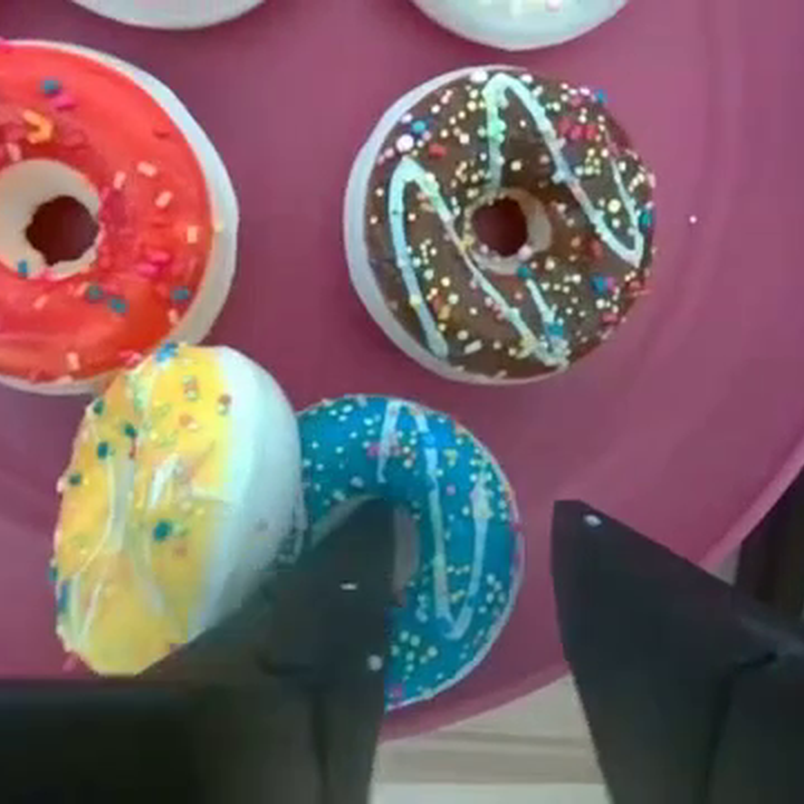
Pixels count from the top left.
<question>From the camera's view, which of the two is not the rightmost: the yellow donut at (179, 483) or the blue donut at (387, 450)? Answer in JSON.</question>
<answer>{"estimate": "the yellow donut"}</answer>
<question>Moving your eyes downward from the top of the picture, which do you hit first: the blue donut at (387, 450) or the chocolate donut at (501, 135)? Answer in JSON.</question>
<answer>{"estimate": "the chocolate donut"}</answer>
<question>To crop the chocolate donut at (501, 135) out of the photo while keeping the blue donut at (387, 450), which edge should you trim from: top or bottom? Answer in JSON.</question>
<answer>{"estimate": "top"}</answer>
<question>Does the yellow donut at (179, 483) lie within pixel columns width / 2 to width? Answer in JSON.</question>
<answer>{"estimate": "no"}</answer>
